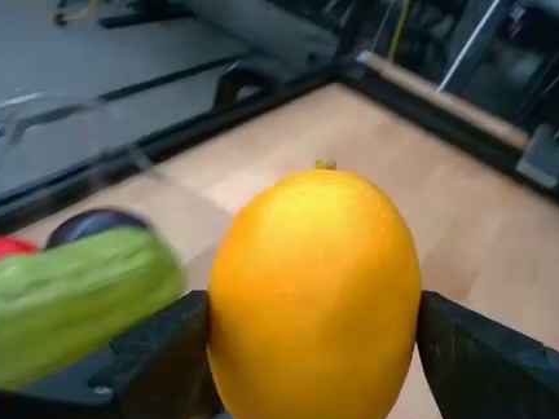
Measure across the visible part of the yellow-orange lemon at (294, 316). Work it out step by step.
Actual size ≈ 4.7 cm
Endpoints: (212, 315), (416, 319)
Apparent size = sqrt((416 - 212)^2 + (319 - 315)^2) = 204 px
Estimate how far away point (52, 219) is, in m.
0.308
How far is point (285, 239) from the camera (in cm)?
9.0
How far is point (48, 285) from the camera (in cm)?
14.3
